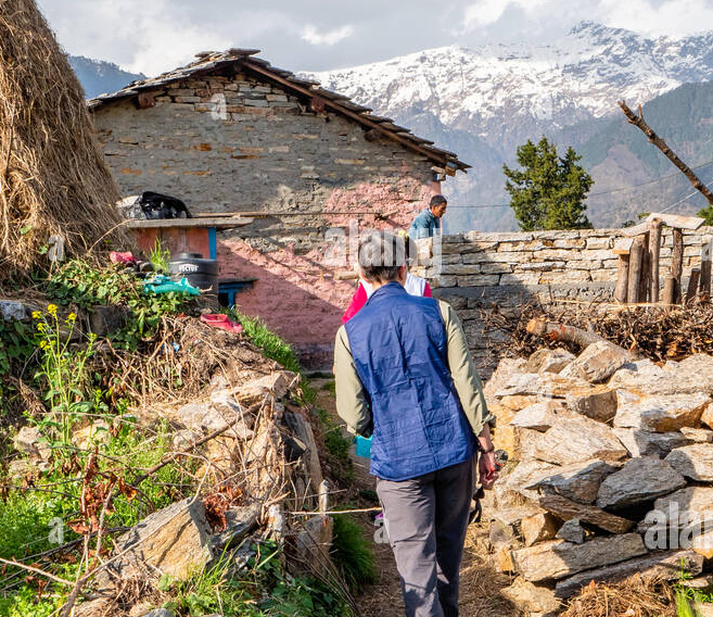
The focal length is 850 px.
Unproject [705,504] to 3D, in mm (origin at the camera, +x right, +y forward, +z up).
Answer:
(2167, 5210, -1213)

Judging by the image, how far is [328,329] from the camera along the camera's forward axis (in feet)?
48.9

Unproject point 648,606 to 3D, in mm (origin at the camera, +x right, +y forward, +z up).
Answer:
(1459, 4211, -1487)

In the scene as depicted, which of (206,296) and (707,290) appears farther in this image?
(707,290)

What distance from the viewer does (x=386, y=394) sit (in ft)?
12.8

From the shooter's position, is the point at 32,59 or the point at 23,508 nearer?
the point at 23,508

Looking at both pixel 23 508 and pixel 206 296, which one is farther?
pixel 206 296

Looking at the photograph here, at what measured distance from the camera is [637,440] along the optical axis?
18.4 ft

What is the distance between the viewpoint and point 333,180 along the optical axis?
1493cm

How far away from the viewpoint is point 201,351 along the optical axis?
626 cm

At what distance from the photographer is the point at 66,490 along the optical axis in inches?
187

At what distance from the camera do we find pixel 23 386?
5696mm

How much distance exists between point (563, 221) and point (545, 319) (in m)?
21.7

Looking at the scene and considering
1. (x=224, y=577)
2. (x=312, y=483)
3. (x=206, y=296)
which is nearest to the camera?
(x=224, y=577)

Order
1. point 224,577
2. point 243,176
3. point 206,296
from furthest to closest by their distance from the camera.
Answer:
point 243,176 → point 206,296 → point 224,577

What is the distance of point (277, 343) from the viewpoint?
10228mm

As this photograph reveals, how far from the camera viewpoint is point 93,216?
767cm

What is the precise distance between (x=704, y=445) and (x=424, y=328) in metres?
2.70

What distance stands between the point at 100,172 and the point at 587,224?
979 inches

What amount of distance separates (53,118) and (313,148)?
7.57 m

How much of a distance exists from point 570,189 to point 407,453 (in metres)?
29.6

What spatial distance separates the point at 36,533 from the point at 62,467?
640 mm

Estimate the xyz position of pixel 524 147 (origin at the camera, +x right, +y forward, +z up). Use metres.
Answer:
(6.52, 32.59, 6.25)
